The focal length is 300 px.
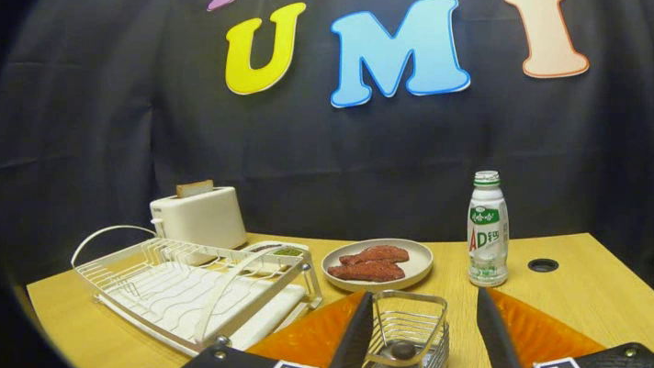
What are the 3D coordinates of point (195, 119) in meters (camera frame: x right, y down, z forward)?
(-0.464, -0.233, 0.934)

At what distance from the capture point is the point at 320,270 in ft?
1.799

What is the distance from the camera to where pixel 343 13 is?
0.674m

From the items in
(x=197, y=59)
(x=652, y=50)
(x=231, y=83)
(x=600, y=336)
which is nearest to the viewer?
(x=600, y=336)

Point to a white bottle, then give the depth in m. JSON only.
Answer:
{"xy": [488, 228], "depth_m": 0.356}

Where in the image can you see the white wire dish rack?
(198, 284)

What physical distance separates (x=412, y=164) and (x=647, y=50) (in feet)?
2.239

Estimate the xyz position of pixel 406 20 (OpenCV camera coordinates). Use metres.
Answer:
(0.156, -0.447, 0.600)

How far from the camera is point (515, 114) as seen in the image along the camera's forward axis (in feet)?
1.705

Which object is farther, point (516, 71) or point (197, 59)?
point (197, 59)

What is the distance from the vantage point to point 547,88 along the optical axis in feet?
1.564

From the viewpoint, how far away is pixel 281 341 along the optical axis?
0.101m

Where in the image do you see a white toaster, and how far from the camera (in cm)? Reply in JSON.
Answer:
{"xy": [198, 215], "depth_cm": 61.5}

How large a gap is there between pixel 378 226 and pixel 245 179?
0.412 m

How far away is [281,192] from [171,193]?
514mm

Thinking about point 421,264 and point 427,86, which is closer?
point 421,264

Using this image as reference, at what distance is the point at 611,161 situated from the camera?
1.401 ft

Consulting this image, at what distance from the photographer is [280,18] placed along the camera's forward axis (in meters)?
0.764

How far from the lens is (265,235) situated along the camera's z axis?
829mm

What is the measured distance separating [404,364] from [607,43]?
31.16 inches
